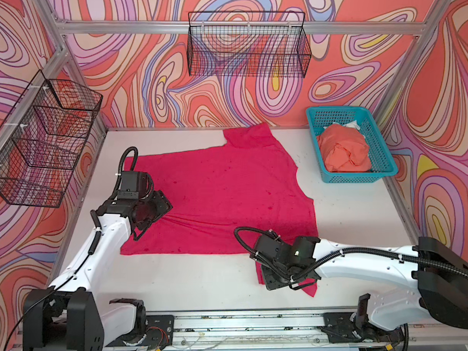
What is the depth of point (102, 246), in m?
0.500
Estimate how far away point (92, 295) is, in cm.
41.5
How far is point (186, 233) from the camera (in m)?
0.929
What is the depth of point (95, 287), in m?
0.454
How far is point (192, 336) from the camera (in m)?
0.739
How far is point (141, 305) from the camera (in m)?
0.684
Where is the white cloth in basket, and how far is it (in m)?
(355, 127), 1.201 m
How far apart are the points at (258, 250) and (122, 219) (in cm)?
30.0
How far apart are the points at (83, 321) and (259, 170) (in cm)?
79.9
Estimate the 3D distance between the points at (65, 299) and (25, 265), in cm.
48.7
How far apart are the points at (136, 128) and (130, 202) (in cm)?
73.7
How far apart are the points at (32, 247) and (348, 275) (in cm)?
84.2
